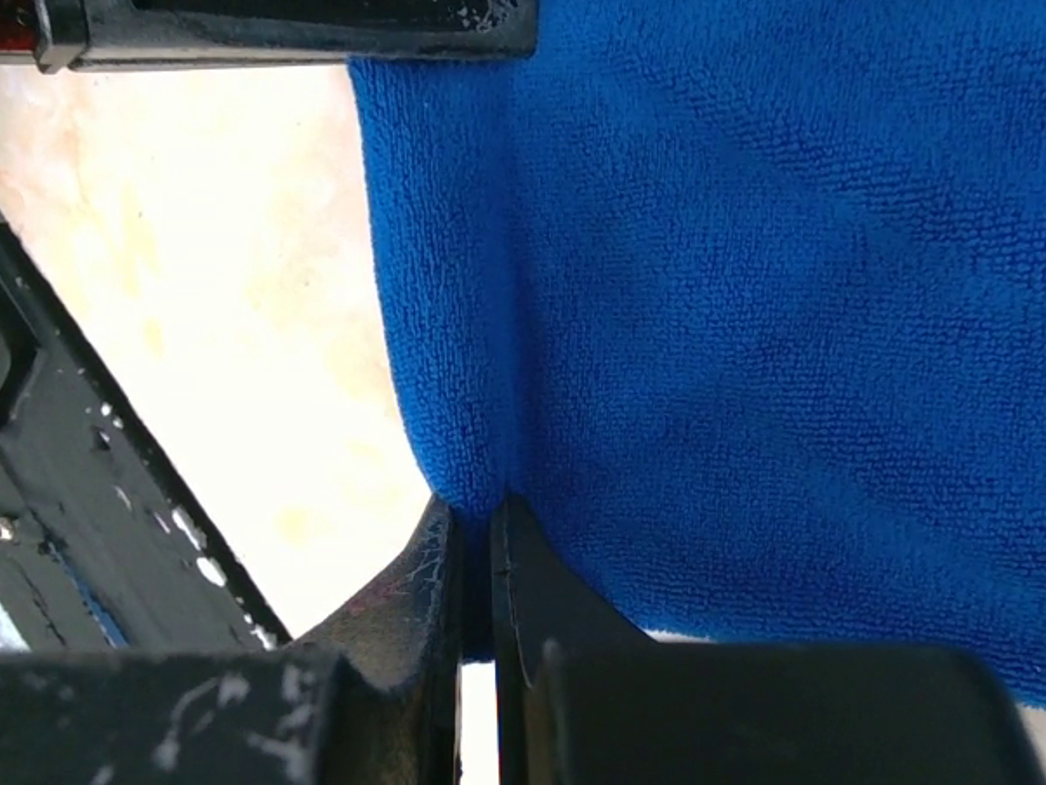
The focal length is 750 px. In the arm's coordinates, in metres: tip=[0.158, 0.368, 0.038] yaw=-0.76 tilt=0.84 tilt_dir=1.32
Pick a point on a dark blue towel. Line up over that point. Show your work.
Dark blue towel: at (814, 238)
Going straight down, the gripper lands at: (514, 494)
Gap right in the image ≈ 0.055 m
Gap up in the image ≈ 0.051 m
Image right, in the arm's axes = (cos(yaw), sin(yaw)) = (cos(-0.76), sin(-0.76)) = (0.725, -0.689)
Image up, in the arm's axes = (-sin(yaw), cos(yaw)) = (0.689, 0.725)
Move = gap right × image right + gap up × image up = 0.055 × (0.725, -0.689) + 0.051 × (0.689, 0.725) = (0.075, -0.001) m
New position = tip + move = (0.158, 0.368) + (0.075, -0.001) = (0.233, 0.367) m
Distance to move = √(0.075² + (-0.001)²) = 0.075 m
Lined up already (within 0.02 m)? 0.075 ≥ 0.02, so no
